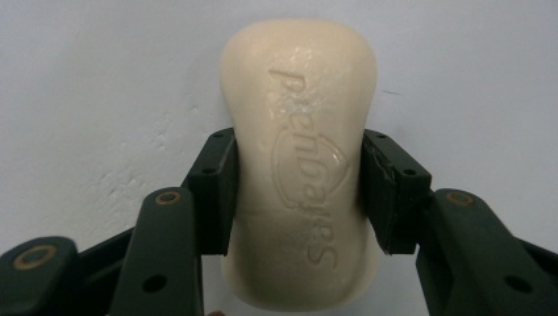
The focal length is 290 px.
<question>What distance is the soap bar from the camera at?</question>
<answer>~8.8 centimetres</answer>
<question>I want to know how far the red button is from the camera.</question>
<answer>not in this picture</answer>
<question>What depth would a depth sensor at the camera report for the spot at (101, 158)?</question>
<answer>~11.0 centimetres</answer>
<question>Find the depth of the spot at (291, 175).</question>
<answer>~8.8 centimetres</answer>
